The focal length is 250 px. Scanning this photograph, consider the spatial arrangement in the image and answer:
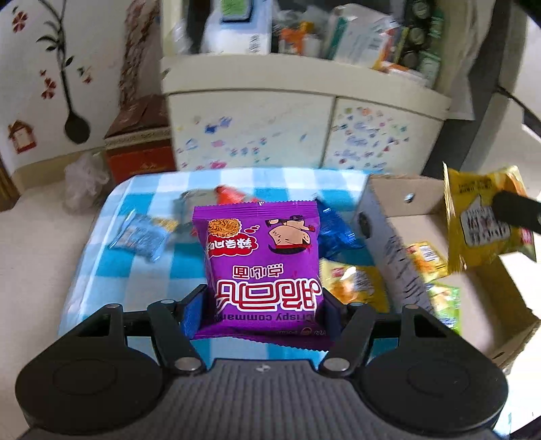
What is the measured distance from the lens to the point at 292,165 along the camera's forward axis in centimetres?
44.8

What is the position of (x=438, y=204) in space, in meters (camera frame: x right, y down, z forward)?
(0.310, -0.049, 0.365)

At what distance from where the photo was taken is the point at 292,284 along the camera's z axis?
122 mm

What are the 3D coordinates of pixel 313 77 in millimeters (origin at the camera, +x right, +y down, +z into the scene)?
(77, -237, 327)

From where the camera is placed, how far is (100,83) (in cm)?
61.9

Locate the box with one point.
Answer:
(389, 217)

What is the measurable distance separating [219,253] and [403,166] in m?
0.499

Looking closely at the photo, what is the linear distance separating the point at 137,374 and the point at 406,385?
0.069m

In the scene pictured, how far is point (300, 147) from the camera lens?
0.422 m

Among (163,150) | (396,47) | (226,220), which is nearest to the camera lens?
(226,220)

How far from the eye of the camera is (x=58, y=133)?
0.704m

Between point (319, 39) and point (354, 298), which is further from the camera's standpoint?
point (319, 39)

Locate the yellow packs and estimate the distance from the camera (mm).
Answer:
(355, 281), 272 mm

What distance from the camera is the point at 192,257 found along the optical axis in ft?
0.998

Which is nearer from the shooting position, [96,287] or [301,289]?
[301,289]

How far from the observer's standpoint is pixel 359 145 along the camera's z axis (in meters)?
0.429

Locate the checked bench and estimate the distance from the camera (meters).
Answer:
(101, 270), 0.279 meters

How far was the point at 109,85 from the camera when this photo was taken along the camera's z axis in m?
0.633

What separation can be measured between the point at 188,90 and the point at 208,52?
2.62 inches

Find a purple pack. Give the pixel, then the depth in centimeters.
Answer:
[261,260], 13.0 centimeters

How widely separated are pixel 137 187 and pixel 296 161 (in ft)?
0.948
